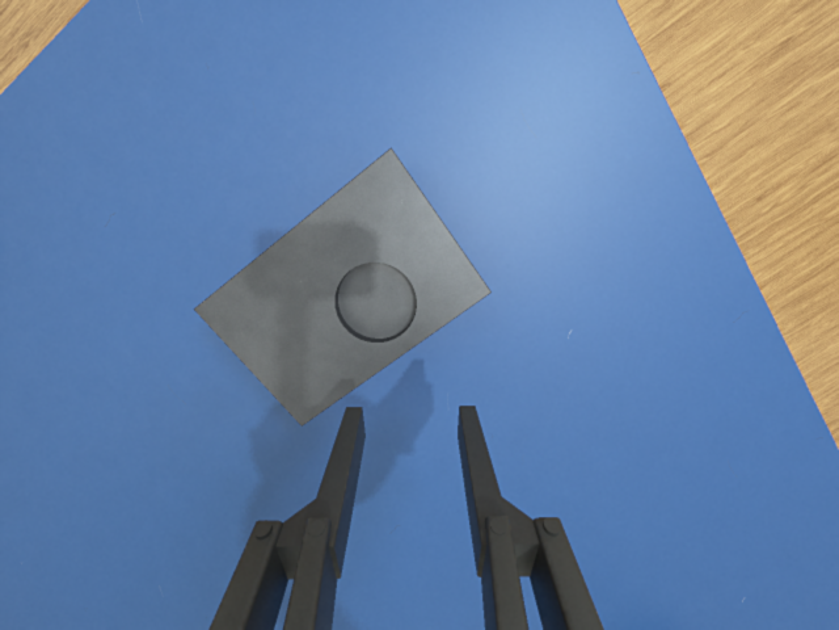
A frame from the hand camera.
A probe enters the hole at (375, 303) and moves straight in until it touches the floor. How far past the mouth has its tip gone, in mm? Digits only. 7
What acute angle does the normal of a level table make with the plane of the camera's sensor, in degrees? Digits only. 76
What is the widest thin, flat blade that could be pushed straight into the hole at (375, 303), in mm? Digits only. 42
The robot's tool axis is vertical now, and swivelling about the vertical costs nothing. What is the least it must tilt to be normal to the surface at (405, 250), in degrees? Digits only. 0
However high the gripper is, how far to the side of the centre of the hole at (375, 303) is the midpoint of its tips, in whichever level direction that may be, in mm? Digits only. 48
